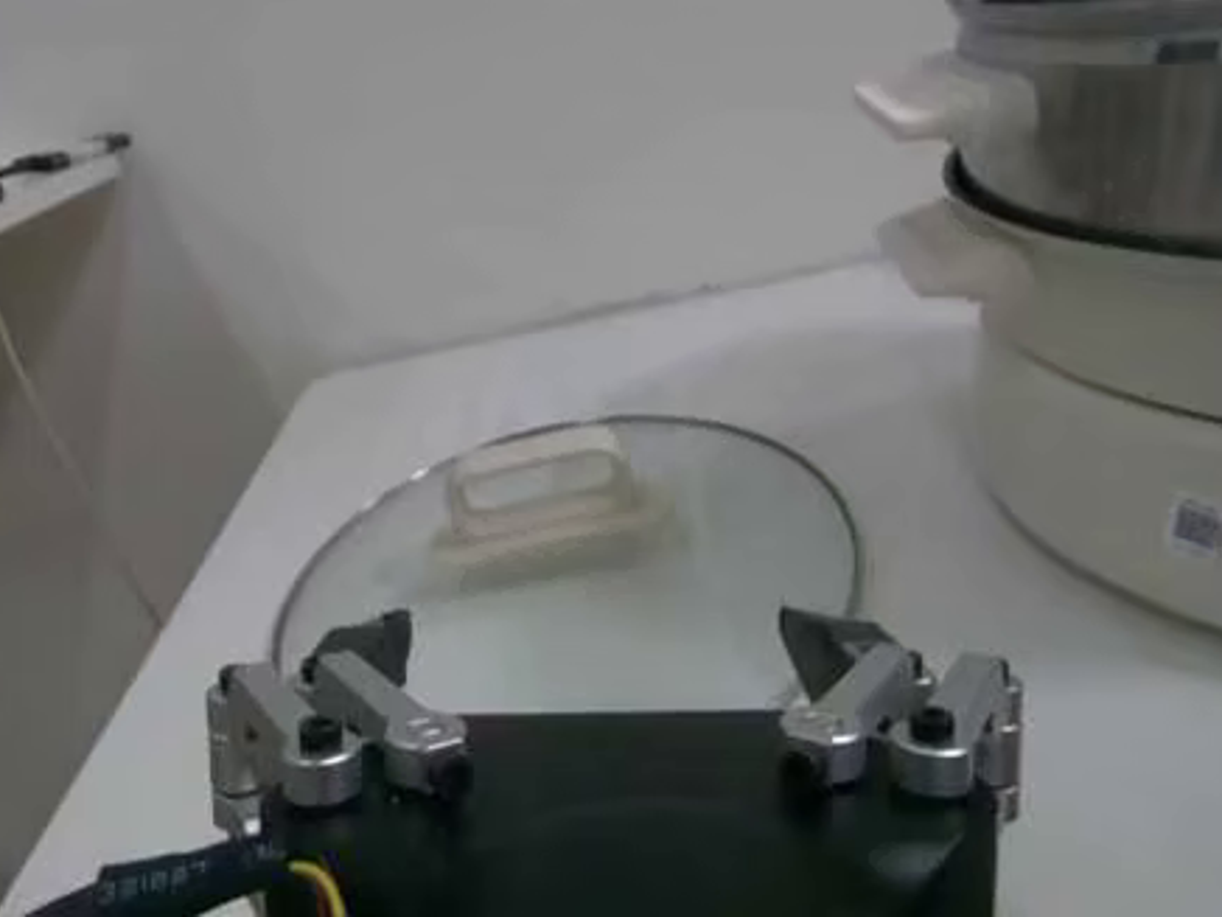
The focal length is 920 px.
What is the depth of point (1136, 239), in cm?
28.1
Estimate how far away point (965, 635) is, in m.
0.360
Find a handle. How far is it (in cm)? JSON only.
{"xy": [954, 102], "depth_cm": 31.0}
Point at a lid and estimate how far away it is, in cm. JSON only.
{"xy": [592, 556], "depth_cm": 45.7}
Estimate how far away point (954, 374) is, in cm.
54.0
